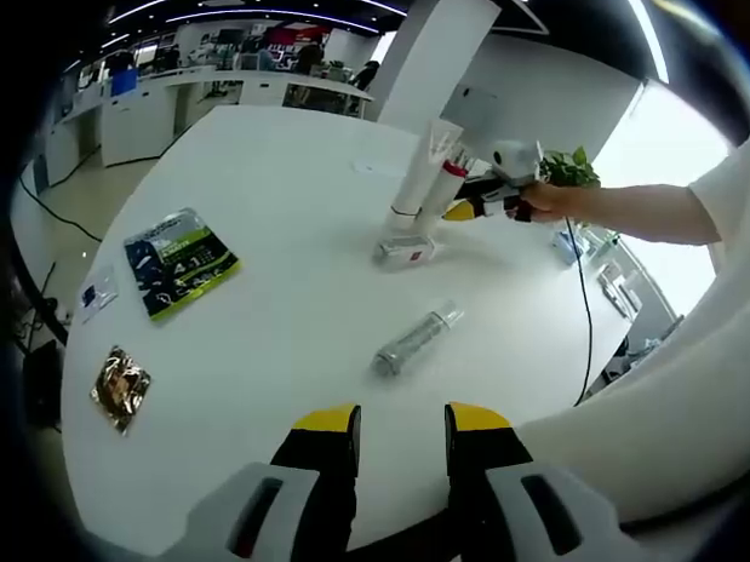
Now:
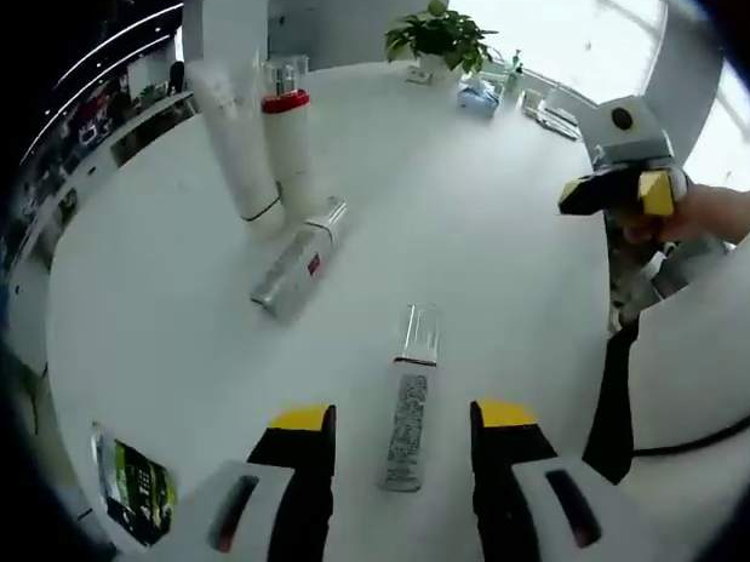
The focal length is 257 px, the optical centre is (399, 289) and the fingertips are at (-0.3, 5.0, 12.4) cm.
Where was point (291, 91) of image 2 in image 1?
[461, 166]
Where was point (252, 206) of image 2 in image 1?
[401, 206]
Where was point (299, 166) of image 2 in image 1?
[438, 208]
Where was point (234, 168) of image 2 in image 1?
[412, 181]
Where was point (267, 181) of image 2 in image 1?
[418, 201]
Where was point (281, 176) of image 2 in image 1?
[426, 206]
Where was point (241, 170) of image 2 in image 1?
[413, 186]
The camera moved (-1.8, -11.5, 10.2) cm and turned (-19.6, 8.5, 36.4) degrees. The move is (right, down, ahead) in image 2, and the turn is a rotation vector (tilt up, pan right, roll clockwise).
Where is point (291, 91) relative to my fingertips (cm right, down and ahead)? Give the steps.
In image 1: (461, 166)
Lens distortion: too large to triangulate
Depth by eye ~ 14.6 cm
Right of the camera ~ -8.7 cm
Down from the camera ~ -15.9 cm
From the fingertips = (right, down, depth) - fingertips = (-8.7, -15.9, 14.6) - (-0.3, 5.0, 12.4) = (-8.4, -20.9, 2.2) cm
Is that point where the fingertips would close? no
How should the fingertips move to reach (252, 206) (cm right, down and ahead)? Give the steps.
In image 1: (401, 206)
Lens distortion: too large to triangulate
Depth by eye ~ 19.1 cm
Right of the camera ~ -13.0 cm
Down from the camera ~ -7.3 cm
From the fingertips = (right, down, depth) - fingertips = (-13.0, -7.3, 19.1) - (-0.3, 5.0, 12.4) = (-12.7, -12.3, 6.7) cm
Is that point where the fingertips would close? no
